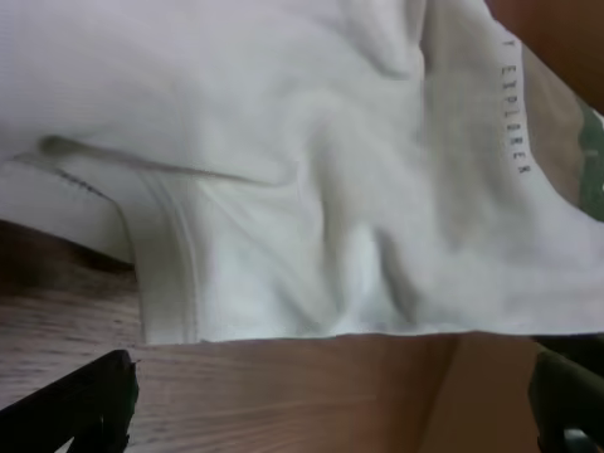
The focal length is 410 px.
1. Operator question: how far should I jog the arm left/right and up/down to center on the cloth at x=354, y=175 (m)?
0.006 metres to the right, then 0.029 metres up
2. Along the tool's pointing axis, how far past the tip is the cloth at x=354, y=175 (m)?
~0.055 metres
